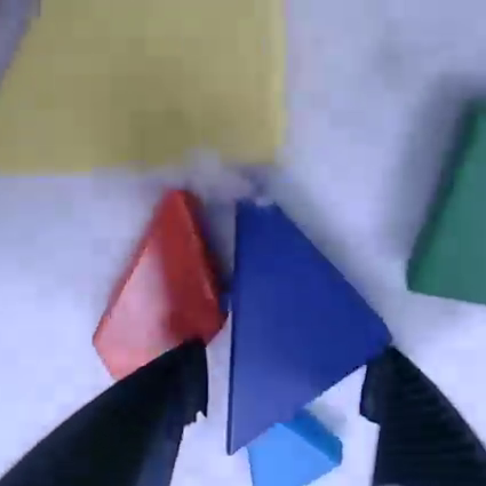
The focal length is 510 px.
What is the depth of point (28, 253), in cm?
12.5
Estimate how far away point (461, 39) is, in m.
0.083
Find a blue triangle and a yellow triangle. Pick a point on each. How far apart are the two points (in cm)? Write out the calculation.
Blue triangle: pixel (304, 328), depth ≈ 10.9 cm
Yellow triangle: pixel (113, 82), depth ≈ 9.6 cm
Offset across the image ≈ 6.0 cm
Depth offset = 10.9 − 9.6 = 1.3 cm
Total distance = √(offset across the image² + depth offset²) = √(6.0² + 1.3²) = 6.1 cm
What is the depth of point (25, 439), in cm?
16.8
